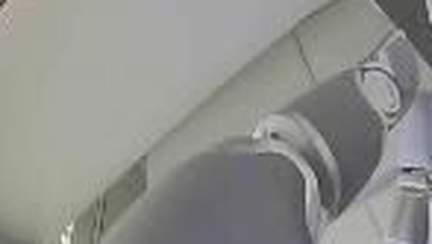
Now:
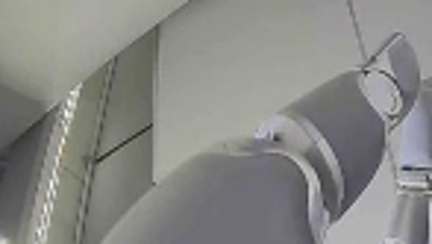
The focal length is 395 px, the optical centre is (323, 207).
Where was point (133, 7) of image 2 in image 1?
[118, 144]
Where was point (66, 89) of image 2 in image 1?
[58, 229]
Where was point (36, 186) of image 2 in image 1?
out of view
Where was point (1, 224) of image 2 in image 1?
out of view
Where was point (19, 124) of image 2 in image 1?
out of view
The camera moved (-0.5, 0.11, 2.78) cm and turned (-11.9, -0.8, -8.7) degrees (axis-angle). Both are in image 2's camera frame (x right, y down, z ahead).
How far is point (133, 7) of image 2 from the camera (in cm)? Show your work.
Match in image 1: (118, 144)
Lens distortion: too large to triangulate
Depth: about 142.3 cm
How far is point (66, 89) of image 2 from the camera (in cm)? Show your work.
Match in image 1: (58, 229)
Lens distortion: too large to triangulate
Depth: about 156.6 cm
